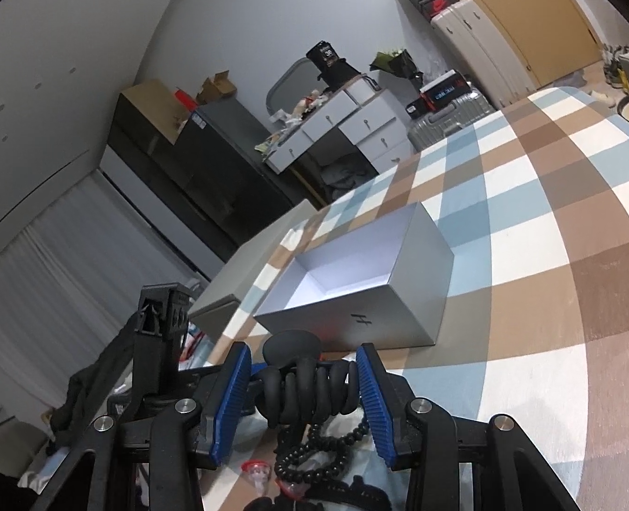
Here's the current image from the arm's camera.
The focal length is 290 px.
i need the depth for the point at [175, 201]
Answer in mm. Estimated at 2701 millimeters.
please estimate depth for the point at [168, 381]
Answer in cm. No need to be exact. 18 centimeters.
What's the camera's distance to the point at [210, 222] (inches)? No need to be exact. Its depth is about 107 inches.
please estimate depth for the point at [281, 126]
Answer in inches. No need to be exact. About 79 inches.
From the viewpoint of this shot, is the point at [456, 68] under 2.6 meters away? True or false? True.
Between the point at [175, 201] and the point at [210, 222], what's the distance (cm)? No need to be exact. Just about 46 centimeters.
